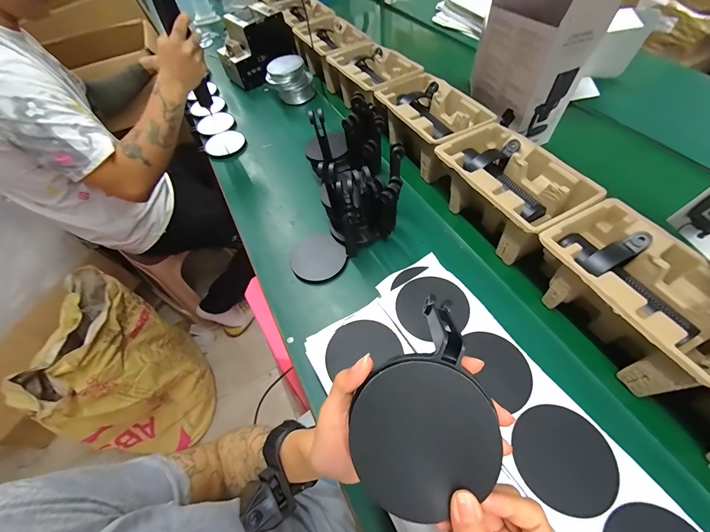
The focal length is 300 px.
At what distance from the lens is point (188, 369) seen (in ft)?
3.20

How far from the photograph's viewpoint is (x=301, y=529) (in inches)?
14.17

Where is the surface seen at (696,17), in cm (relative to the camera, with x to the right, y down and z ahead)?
(129.0, -94.0, 113.6)

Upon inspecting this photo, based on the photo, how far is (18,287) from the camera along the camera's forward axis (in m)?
0.95

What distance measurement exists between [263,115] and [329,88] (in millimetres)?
205

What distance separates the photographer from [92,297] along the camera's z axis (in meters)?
0.85

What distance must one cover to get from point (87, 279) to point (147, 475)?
0.79 meters

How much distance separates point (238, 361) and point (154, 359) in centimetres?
35.0

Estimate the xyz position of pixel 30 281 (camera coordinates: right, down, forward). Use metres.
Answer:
(-1.037, 0.048, 0.963)

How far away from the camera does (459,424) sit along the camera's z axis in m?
0.20

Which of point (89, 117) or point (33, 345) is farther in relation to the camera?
point (33, 345)

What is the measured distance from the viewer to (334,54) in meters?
0.75

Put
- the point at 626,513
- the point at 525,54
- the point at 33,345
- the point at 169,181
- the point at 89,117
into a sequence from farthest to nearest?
the point at 33,345, the point at 169,181, the point at 89,117, the point at 525,54, the point at 626,513

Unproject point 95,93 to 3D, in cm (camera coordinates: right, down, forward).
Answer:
(-76.3, -50.7, 88.5)

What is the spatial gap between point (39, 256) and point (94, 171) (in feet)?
2.01

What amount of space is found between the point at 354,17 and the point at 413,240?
1.47 m

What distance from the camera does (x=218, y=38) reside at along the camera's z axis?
3.612ft

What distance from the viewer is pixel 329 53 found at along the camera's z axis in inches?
29.61

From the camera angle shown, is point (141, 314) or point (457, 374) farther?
point (141, 314)

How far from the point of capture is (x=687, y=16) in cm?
115.7

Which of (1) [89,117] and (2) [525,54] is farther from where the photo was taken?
(1) [89,117]

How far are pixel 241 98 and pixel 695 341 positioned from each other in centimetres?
107.7

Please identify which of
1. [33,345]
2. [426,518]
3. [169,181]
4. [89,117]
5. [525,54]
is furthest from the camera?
[33,345]
